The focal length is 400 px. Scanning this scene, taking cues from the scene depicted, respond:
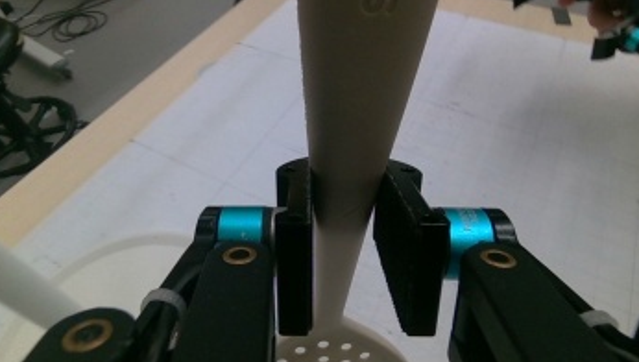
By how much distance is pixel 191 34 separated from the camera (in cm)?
173.8

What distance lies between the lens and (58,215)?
1.227 ft

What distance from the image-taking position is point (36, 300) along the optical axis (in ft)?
0.641

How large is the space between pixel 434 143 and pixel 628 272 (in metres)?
0.193

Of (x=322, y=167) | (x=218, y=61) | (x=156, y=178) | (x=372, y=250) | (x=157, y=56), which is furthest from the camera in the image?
(x=157, y=56)

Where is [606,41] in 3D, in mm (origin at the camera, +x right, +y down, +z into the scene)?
(212, -103, 299)

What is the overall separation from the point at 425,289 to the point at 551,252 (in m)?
0.317

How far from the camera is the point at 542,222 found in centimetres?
35.8

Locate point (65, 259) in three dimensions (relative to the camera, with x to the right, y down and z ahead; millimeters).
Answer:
(-223, 69, 345)

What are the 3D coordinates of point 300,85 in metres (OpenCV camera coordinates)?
(-0.024, -0.114, 0.480)

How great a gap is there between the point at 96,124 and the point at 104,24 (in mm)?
1675

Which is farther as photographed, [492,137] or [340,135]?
[492,137]

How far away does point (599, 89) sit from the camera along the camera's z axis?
462mm

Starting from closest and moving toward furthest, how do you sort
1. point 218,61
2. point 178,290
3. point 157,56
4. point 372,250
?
point 178,290, point 372,250, point 218,61, point 157,56

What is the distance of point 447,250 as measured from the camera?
0.074 m

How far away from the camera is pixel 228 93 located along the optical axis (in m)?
0.476

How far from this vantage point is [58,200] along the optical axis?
385 mm

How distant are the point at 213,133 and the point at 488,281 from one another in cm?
40.5

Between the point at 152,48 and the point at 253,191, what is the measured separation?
1560 mm

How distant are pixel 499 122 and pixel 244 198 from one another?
0.923 feet

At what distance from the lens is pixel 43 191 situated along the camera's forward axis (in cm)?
39.2

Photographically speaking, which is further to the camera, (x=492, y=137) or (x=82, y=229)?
(x=492, y=137)
